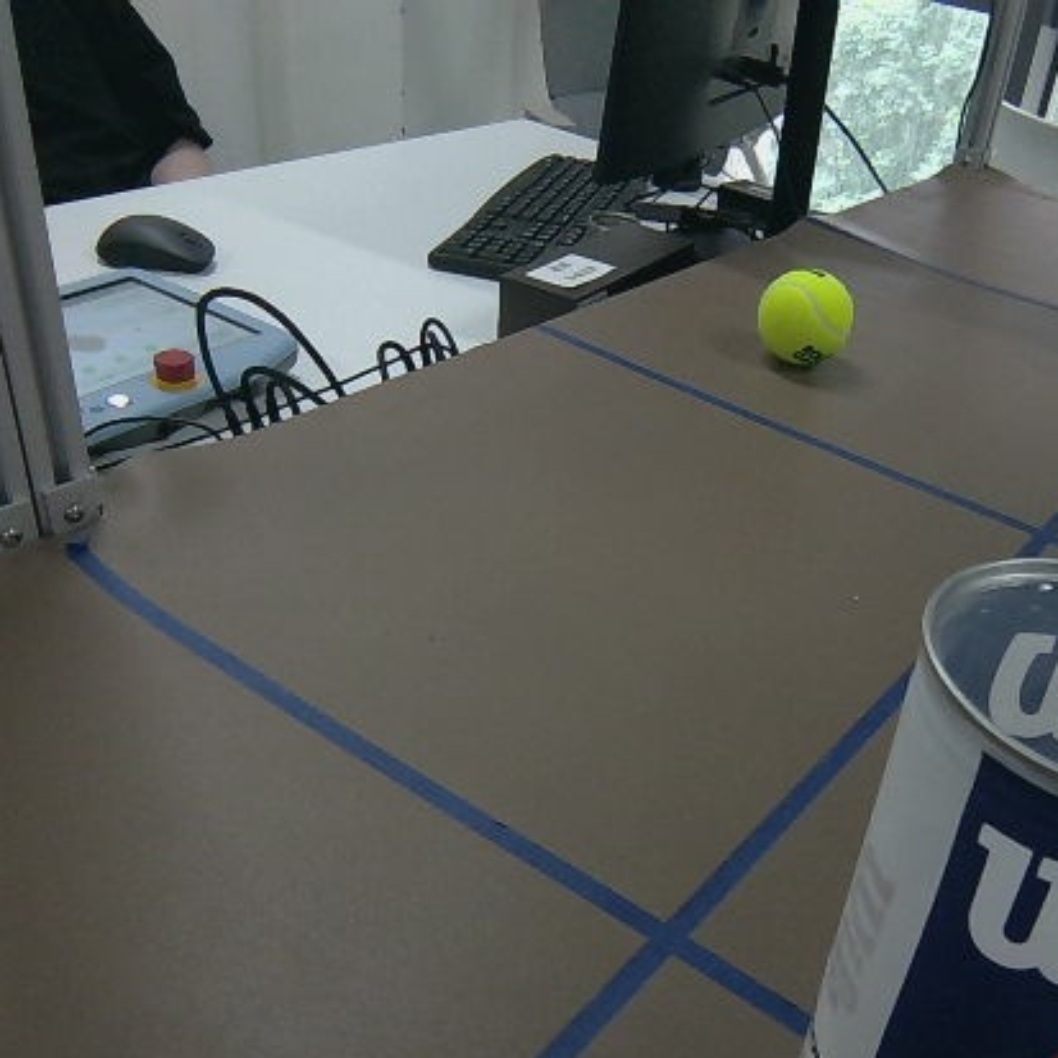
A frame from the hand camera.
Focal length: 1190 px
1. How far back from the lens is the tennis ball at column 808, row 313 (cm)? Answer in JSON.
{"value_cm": 83.5}
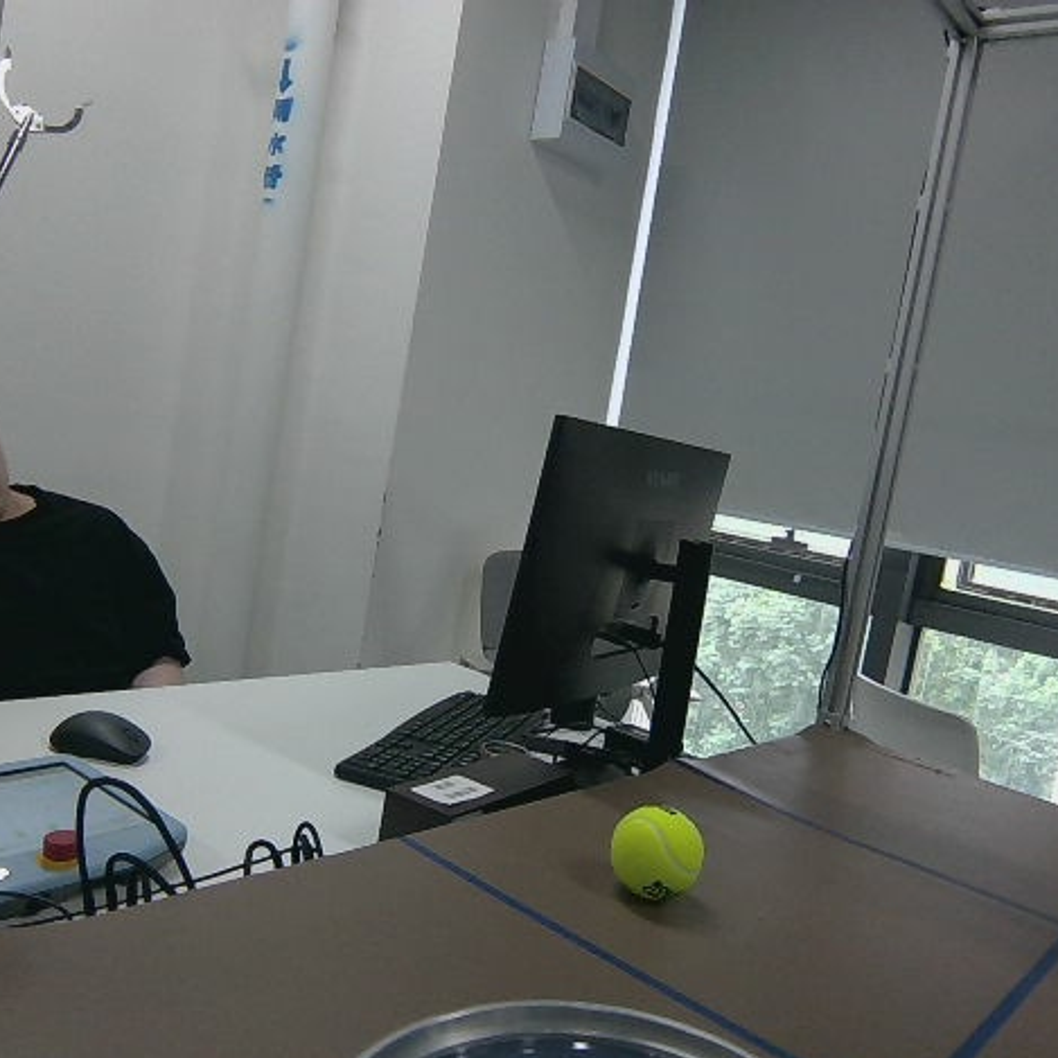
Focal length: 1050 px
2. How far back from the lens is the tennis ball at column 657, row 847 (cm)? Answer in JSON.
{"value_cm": 75.8}
